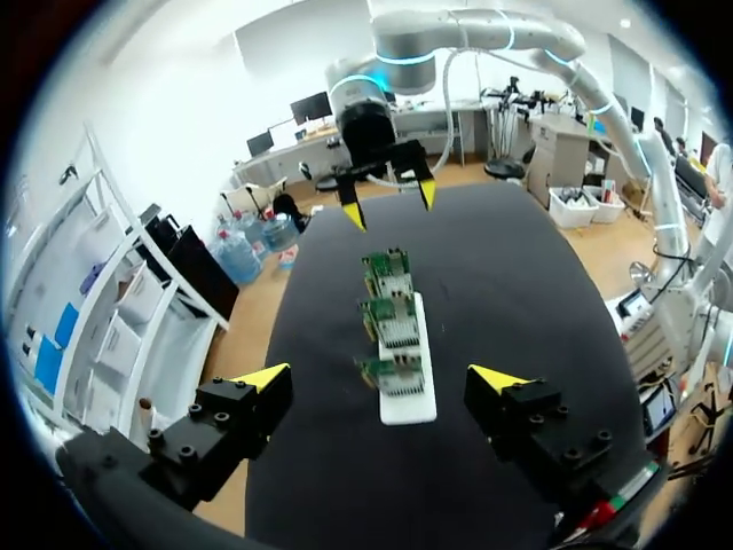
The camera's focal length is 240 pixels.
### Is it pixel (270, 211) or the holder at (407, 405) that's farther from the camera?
It's pixel (270, 211).

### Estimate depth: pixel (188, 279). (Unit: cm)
I'd say 123.6 cm.

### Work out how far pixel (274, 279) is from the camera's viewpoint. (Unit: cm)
176.5 cm.

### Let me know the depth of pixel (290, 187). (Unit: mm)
Its depth is about 3047 mm.

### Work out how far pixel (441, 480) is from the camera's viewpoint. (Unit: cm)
Looks like 23.0 cm.

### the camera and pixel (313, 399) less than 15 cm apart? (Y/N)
N

